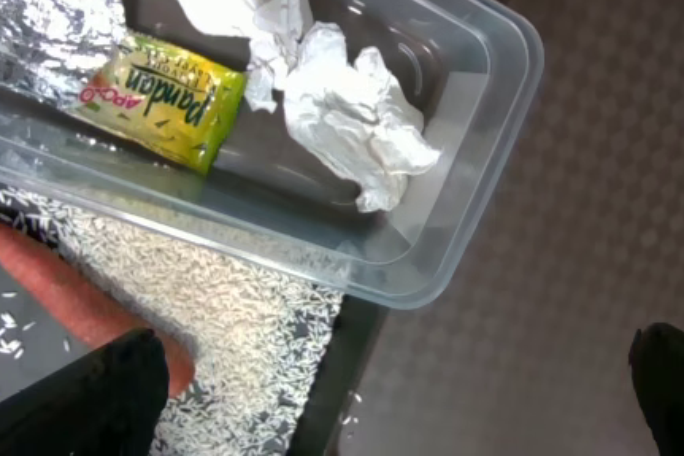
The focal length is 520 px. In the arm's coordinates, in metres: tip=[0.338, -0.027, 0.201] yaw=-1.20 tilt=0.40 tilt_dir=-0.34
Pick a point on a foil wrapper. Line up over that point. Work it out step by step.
Foil wrapper: at (45, 29)
Going straight down, the gripper lands at: (298, 175)
Gap right in the image ≈ -0.117 m
Gap up in the image ≈ 0.074 m
Image right, in the arm's axes = (cos(yaw), sin(yaw)) = (cos(-1.20), sin(-1.20)) = (0.362, -0.932)
Image up, in the arm's axes = (-sin(yaw), cos(yaw)) = (0.932, 0.362)
Move = gap right * image right + gap up * image up = -0.117 * (0.362, -0.932) + 0.074 * (0.932, 0.362) = (0.027, 0.136) m
New position = tip + move = (0.338, -0.027) + (0.027, 0.136) = (0.365, 0.109) m
Length of the move = sqrt(0.027^2 + 0.136^2) = 0.139 m
Lined up before moving (within 0.02 m)? 0.139 >= 0.02, so no
